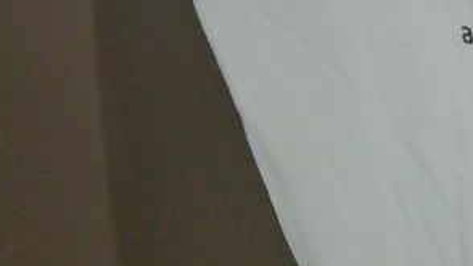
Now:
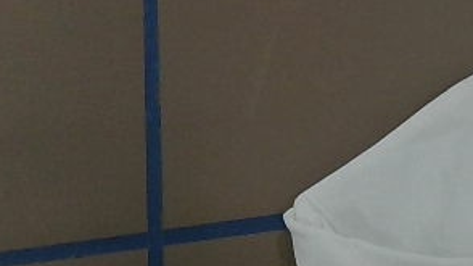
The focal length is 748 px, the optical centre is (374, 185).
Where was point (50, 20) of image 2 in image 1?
out of view
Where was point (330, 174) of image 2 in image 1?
out of view
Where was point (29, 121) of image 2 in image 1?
out of view
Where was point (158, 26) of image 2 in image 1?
out of view
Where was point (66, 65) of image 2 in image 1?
out of view
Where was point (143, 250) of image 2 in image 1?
out of view
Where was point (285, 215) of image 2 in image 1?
out of view
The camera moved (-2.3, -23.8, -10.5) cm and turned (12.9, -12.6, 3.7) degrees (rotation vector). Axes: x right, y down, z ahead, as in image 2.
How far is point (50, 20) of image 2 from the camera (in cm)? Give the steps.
Match in image 1: out of view, so can't triangulate
Depth: about 51.0 cm
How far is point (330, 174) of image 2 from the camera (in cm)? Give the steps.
Match in image 1: out of view, so can't triangulate
Depth: about 45.6 cm
